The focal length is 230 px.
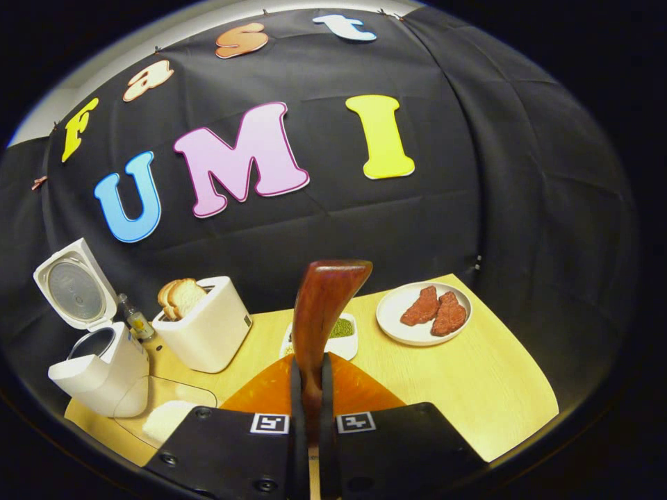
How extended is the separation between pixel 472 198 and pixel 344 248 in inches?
17.86

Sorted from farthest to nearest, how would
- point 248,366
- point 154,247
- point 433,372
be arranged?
1. point 154,247
2. point 248,366
3. point 433,372

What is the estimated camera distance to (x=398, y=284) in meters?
0.665

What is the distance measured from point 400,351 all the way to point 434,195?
0.485 m

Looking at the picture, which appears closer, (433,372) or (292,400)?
(292,400)

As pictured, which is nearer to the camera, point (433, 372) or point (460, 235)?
point (433, 372)

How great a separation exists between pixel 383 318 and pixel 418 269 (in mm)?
308

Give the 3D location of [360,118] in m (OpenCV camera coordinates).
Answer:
(0.082, -0.400, 0.500)

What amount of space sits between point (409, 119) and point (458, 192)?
28.4cm

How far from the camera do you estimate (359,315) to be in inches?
17.87

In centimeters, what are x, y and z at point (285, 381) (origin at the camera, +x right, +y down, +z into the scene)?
(-2.3, 7.9, 9.7)

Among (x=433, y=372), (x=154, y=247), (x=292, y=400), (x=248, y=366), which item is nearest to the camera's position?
(x=292, y=400)

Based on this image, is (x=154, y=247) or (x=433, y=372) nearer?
(x=433, y=372)

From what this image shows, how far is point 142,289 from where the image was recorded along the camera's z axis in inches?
23.84

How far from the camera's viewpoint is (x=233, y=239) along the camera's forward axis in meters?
0.584

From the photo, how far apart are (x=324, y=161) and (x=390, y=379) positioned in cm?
55.2

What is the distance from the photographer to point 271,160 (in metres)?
0.520

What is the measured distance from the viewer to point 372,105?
1.596 ft

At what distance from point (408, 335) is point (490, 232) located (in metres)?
0.521

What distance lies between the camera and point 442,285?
0.425m

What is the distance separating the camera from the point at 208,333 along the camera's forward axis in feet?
1.133

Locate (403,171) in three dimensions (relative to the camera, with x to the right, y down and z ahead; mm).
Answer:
(195, -243, 557)

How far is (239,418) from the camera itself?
0.055 metres
